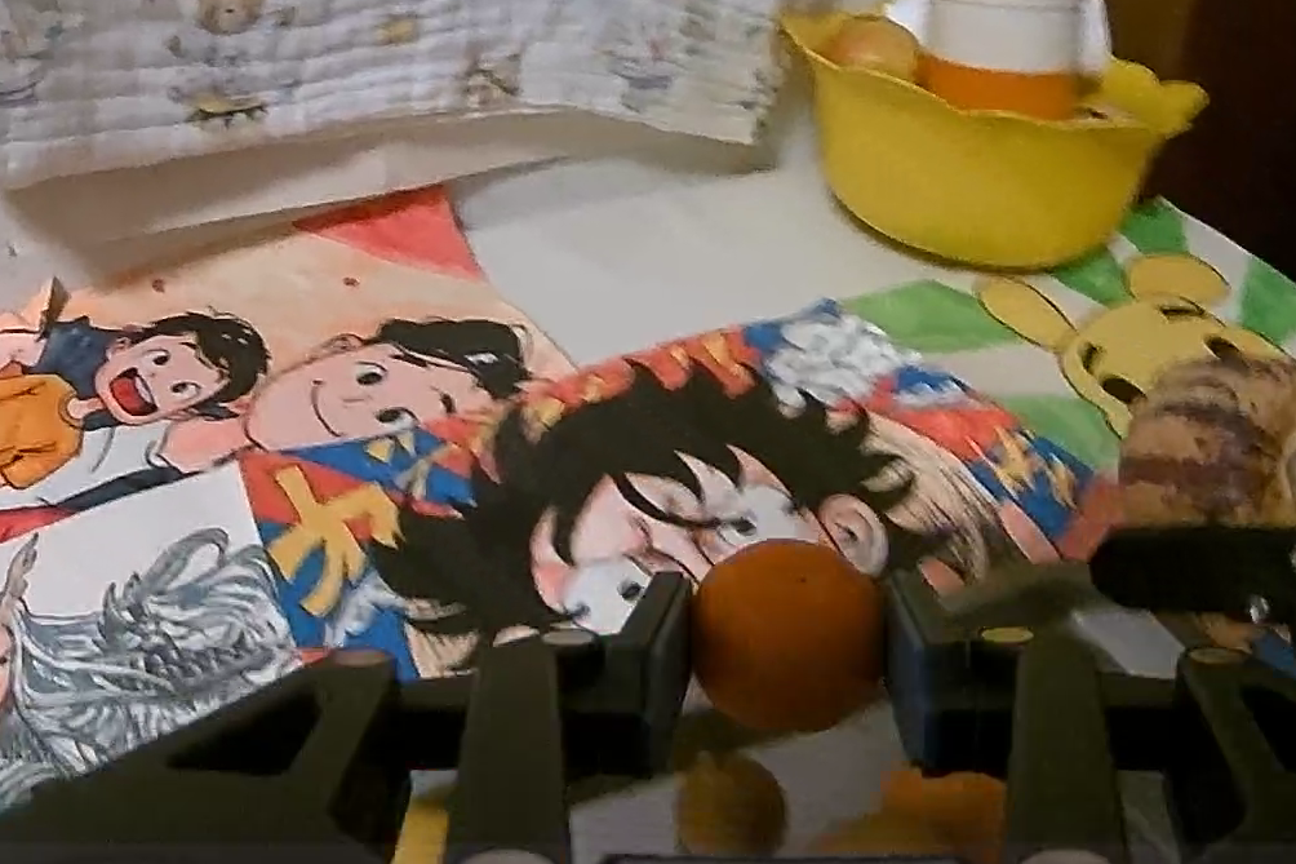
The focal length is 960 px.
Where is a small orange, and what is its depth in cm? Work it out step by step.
Position in the image: (788, 627)
Edges: (787, 540), (787, 731)
Size in pixels = 731 − 540 = 191 px
True size ≈ 3.0 cm
Depth = focal length × true size ÷ size in pixels = 960 × 3.0 ÷ 191 = 15.1 cm
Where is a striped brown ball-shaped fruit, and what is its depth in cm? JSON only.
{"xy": [1232, 439], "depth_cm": 16.8}
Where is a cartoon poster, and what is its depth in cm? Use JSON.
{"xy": [41, 655], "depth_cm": 21.1}
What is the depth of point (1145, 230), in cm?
53.0
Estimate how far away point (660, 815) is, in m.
0.214
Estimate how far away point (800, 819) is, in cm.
21.8
